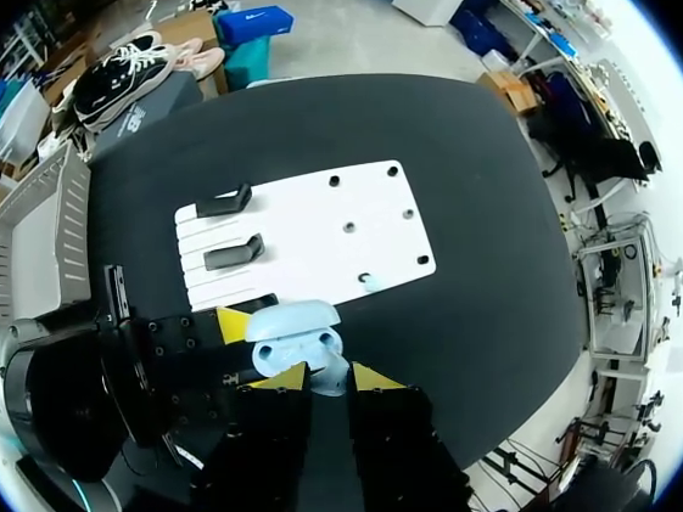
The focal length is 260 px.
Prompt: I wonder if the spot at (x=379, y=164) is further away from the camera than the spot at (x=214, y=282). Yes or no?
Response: yes

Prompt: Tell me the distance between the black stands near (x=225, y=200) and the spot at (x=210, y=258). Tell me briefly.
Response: ~6.7 centimetres

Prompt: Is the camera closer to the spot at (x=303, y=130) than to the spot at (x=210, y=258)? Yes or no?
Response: no

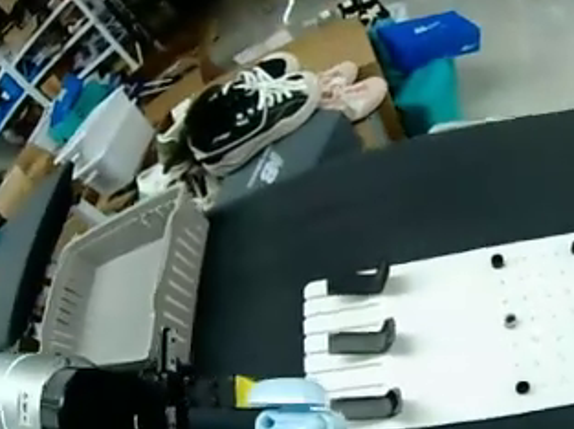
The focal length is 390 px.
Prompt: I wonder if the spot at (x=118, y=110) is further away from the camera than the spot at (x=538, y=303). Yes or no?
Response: yes

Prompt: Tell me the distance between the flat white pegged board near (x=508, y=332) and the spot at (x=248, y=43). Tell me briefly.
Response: ~310.9 centimetres

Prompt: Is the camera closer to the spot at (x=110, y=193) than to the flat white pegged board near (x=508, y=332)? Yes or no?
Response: no

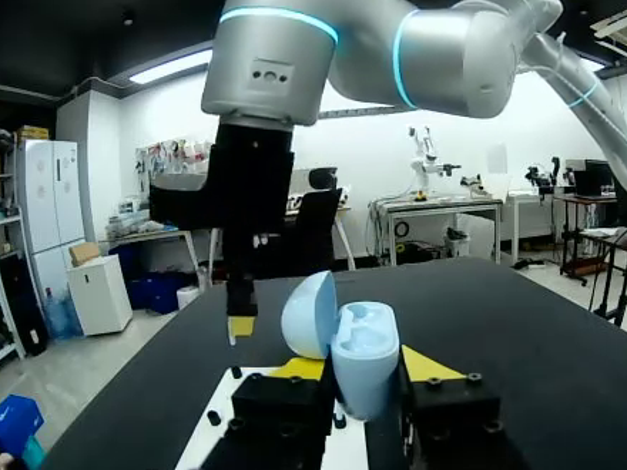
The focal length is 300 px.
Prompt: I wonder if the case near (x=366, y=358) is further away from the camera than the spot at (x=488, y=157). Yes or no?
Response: no

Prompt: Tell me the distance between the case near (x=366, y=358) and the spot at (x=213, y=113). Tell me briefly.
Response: ~18.9 centimetres

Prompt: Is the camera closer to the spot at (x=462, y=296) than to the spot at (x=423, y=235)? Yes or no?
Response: yes

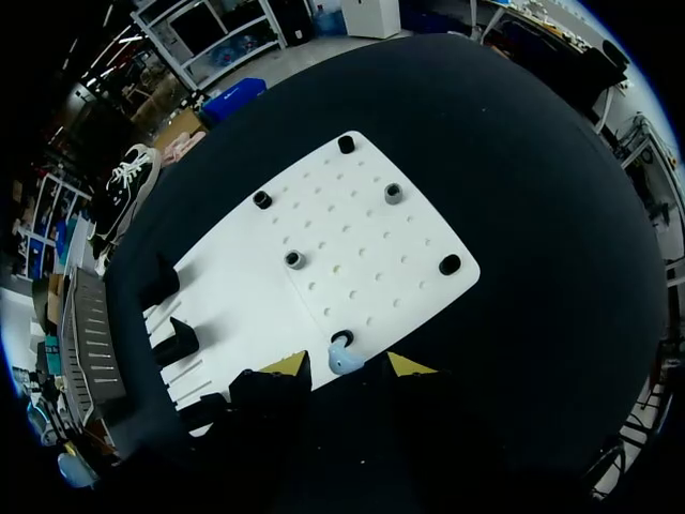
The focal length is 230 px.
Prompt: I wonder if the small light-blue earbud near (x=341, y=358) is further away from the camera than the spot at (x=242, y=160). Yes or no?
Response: no

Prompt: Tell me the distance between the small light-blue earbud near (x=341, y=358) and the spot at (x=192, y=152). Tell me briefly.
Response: ~32.2 centimetres

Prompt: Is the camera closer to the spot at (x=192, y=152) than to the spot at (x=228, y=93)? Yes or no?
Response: yes

